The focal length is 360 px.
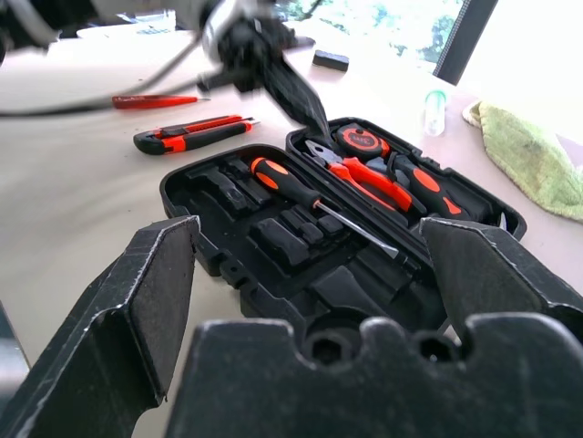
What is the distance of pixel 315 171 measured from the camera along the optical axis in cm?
34.7

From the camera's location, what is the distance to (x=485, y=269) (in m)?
0.072

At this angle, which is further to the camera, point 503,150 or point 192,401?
point 503,150

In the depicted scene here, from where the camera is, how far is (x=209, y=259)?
0.829 feet

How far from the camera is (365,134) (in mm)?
425

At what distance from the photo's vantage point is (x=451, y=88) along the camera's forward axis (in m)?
0.642

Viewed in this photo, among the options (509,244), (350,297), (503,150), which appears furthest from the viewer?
(503,150)

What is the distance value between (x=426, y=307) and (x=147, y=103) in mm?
372

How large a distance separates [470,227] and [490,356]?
0.125 feet

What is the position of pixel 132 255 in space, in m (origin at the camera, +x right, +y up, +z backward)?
(-0.030, -0.007, -0.069)

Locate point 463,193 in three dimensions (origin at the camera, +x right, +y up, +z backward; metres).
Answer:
(0.181, 0.023, -0.369)

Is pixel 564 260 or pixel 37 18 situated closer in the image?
pixel 37 18

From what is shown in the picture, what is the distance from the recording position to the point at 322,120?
29.6 cm

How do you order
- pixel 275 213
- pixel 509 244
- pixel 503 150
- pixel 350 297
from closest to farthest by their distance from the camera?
pixel 509 244 → pixel 350 297 → pixel 275 213 → pixel 503 150

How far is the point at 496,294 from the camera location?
0.068 metres

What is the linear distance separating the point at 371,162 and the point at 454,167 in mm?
136

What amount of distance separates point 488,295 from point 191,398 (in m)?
0.059

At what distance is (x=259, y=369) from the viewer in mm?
45

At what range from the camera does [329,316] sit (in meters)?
0.241

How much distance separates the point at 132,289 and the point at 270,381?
0.030 meters

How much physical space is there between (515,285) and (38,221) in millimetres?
317

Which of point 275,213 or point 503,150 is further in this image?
point 503,150

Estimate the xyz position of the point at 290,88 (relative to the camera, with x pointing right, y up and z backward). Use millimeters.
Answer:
(2, 105, -293)
